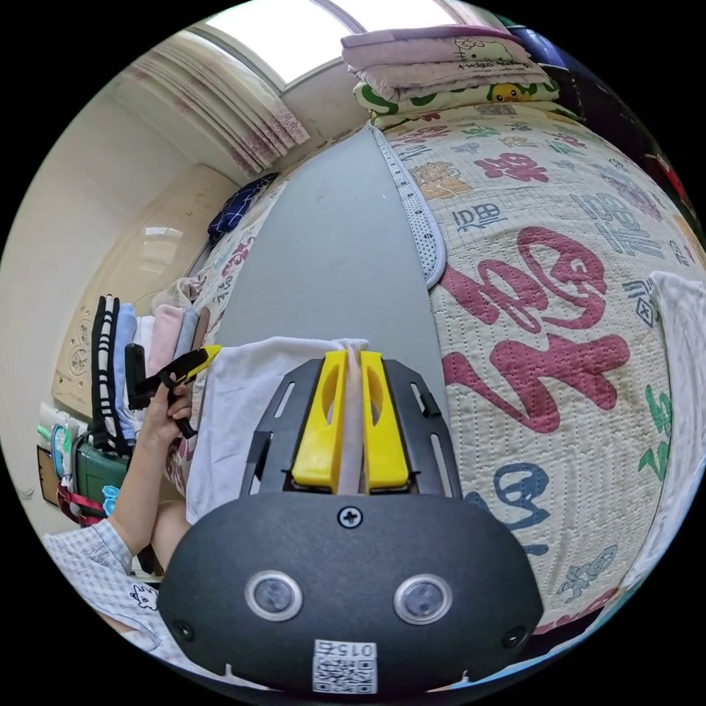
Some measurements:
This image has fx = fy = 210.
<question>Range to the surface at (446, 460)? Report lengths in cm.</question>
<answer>6.3 centimeters</answer>
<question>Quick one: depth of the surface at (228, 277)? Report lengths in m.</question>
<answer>0.672 meters</answer>
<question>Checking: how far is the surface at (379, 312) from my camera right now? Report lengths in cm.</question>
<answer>25.0 centimeters</answer>
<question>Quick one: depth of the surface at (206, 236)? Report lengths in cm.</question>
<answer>123.7 centimeters</answer>
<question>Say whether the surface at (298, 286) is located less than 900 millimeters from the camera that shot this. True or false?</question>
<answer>True</answer>
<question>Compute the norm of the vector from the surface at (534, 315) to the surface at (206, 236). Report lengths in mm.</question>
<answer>1974 millimeters</answer>
